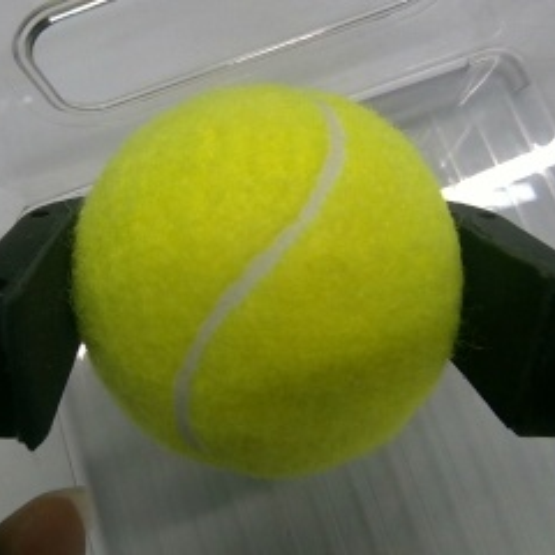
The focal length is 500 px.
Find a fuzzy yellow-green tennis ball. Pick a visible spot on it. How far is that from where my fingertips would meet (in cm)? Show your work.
Where the fingertips would meet: at (246, 256), depth ~ 10.8 cm
Fuzzy yellow-green tennis ball: at (267, 278), depth ~ 7.3 cm
Ahead = object depth - fingertip depth = 7.3 - 10.8 = -3.5 cm
Right of the fingertips ~ 0.2 cm
Down from the fingertips ~ 0.5 cm
Total distance = sqrt(ahead**2 + right**2 + down**2) = sqrt((-3.5)**2 + 0.2**2 + 0.5**2) = 3.5 cm
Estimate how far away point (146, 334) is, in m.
0.080
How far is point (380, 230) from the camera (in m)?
0.077
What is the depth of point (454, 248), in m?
0.087
